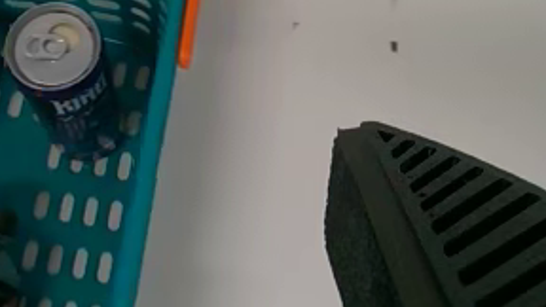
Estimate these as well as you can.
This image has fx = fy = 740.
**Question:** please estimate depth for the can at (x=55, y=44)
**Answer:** About 16.6 in

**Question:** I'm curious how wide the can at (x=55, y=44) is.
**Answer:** About 1.9 in

